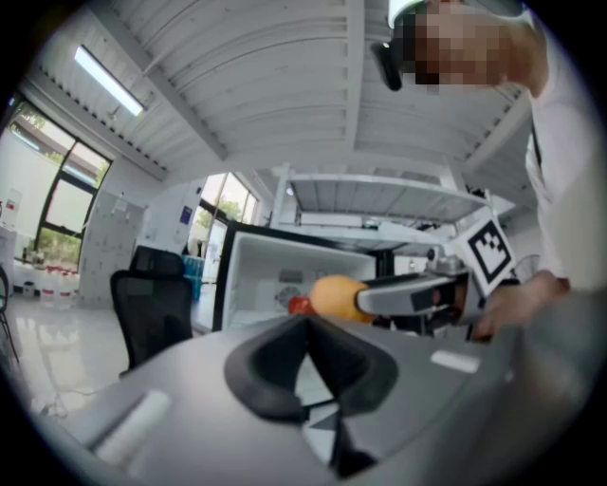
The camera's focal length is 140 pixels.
**Question:** Depth reading at the point at 335,296? [meters]
**Answer:** 0.147 m

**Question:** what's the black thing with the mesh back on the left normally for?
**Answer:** sitting on

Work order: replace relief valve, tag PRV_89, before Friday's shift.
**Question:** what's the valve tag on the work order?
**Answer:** PRV_89

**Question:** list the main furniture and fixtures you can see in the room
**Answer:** office chair, metal rack, windows, ceiling light

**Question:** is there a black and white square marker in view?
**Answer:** Yes, there's one on the right.

**Question:** Is pixel 253,327 less than 0.1 m from the camera? Return a boolean.
**Answer:** True

